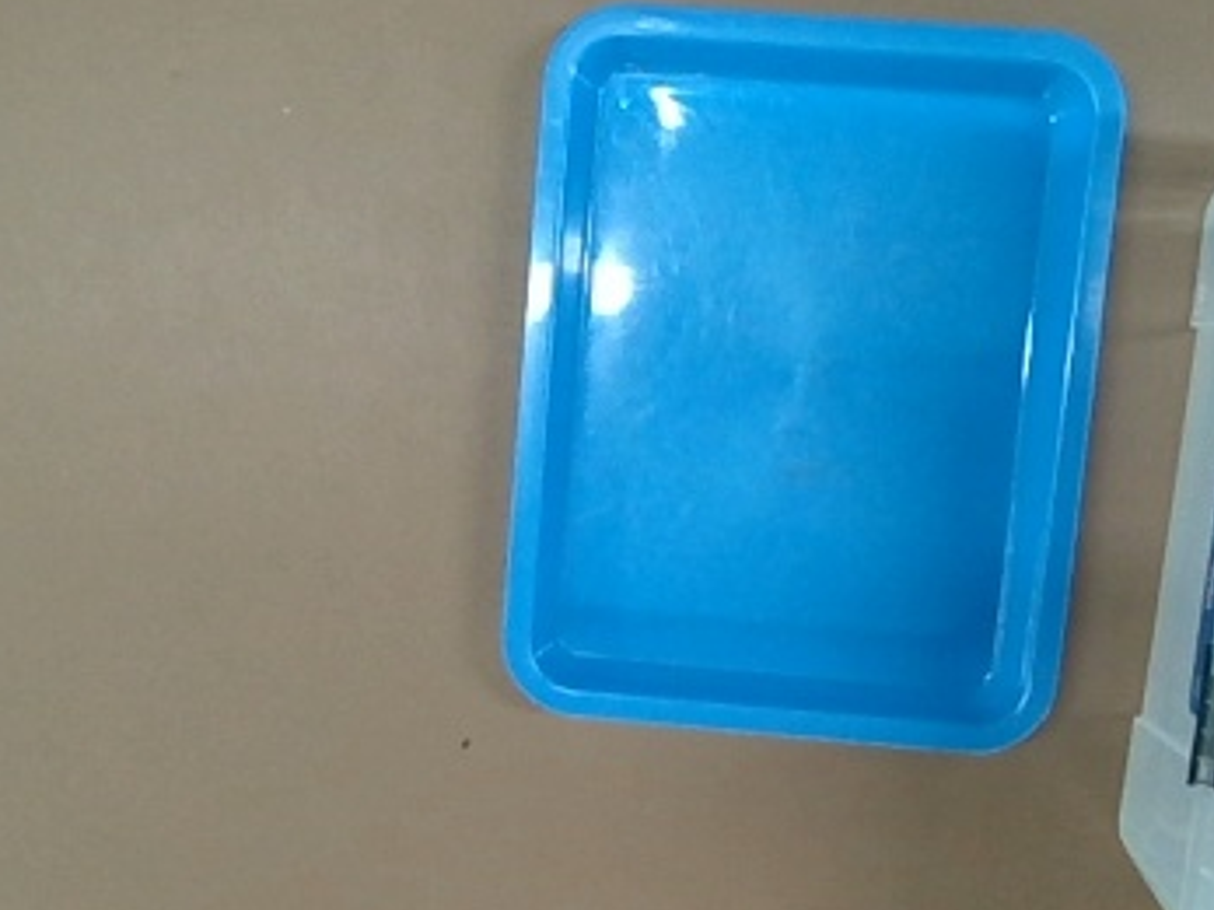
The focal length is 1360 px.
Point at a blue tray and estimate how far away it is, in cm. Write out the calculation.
Position in the image: (820, 239)
Opposite edges: (784, 732), (841, 21)
Size in the image = sqrt((841 - 784)^2 + (732 - 21)^2) = 713 px
Real size: about 33.0 cm
Distance = focal length * real size / size in the image = 1360 * 33.0 / 713 = 62.9 cm
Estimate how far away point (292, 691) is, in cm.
69.5
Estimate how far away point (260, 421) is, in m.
0.678
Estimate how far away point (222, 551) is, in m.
0.688
